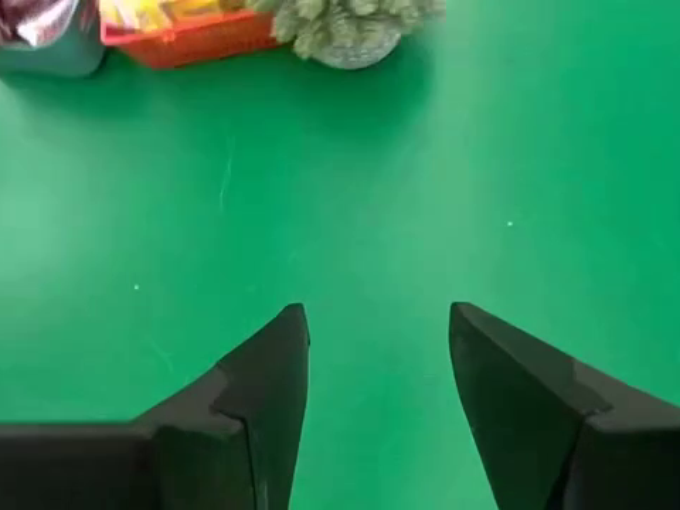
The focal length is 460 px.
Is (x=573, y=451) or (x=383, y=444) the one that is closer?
(x=573, y=451)

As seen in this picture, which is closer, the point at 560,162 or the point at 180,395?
the point at 180,395

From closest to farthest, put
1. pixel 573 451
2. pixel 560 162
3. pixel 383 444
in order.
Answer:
pixel 573 451
pixel 383 444
pixel 560 162

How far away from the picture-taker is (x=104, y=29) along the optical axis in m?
0.37

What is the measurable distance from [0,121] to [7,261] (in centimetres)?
14.2

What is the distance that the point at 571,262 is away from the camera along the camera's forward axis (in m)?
0.34

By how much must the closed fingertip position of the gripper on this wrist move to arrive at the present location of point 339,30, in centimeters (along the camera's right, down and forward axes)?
(-0.9, -16.7, 19.2)

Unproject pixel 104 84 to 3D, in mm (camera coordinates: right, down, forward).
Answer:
(-221, -160, 421)

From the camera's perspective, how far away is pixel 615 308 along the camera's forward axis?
12.86 inches

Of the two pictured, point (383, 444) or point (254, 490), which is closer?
point (254, 490)

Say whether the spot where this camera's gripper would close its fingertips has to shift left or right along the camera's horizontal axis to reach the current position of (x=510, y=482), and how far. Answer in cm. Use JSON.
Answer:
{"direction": "right", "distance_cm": 2.1}

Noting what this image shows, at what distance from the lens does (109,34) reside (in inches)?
14.49

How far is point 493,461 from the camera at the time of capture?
0.09 meters

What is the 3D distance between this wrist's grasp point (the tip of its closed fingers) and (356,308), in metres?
0.24

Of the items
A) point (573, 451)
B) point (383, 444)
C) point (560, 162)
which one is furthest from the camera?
point (560, 162)

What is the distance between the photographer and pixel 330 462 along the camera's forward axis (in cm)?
32.3

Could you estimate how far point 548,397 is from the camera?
66 mm

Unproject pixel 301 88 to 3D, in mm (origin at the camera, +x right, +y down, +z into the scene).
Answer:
(-34, -145, 396)

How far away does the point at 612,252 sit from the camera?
0.34 metres

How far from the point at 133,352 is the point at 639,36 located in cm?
47.9

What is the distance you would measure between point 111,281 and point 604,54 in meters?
0.44

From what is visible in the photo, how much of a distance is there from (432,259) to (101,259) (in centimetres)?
27.2

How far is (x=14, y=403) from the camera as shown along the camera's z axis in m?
0.36

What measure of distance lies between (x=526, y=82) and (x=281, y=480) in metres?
0.38

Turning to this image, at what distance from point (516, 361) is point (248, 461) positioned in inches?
1.74

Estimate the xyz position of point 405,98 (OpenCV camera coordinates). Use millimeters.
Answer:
(55, -131, 383)

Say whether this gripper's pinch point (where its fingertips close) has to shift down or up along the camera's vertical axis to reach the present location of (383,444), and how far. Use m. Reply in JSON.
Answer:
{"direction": "down", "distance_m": 0.115}
